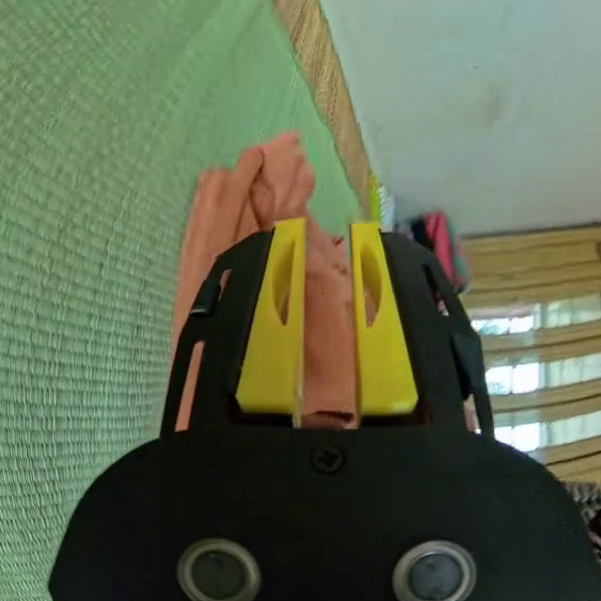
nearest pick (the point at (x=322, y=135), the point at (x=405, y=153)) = point at (x=322, y=135)
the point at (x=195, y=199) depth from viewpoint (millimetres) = 242
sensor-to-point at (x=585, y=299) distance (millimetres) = 1430
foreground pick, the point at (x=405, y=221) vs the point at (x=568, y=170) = point at (x=568, y=170)
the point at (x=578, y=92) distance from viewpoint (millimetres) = 563
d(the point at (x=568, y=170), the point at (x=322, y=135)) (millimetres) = 1356
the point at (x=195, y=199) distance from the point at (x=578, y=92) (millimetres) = 1253
